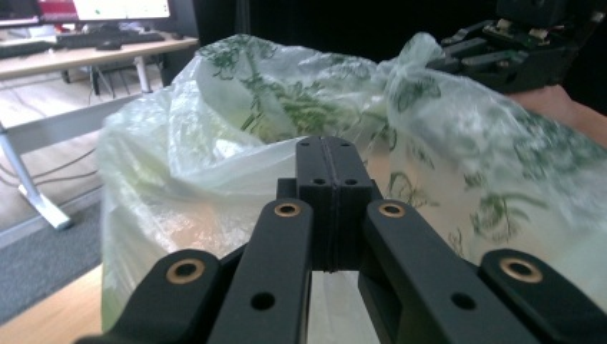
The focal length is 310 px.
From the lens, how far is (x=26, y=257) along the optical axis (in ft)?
4.241

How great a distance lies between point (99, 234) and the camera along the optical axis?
142.0cm

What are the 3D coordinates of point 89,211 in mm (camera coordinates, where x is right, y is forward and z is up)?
(-1074, 1546, -196)

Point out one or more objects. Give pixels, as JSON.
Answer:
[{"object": "film", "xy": [398, 123]}, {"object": "bag", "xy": [236, 135]}]

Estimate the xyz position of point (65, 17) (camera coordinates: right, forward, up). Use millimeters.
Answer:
(-1113, 1438, 719)

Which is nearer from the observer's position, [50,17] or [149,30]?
[50,17]

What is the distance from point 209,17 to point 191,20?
0.451 feet

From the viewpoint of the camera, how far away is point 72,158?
6.384 ft

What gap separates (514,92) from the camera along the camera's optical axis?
0.223 metres

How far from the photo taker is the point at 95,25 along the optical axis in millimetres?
1510

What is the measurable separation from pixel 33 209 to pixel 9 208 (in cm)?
11.3

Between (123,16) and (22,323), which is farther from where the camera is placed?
(123,16)

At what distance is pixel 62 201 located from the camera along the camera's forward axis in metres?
1.596

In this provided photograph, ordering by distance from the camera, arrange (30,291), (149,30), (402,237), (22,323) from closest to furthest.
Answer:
(402,237) → (22,323) → (30,291) → (149,30)

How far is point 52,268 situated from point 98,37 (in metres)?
1.019

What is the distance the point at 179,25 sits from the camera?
1.703 metres

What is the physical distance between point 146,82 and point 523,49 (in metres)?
2.118

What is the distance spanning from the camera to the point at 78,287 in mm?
476
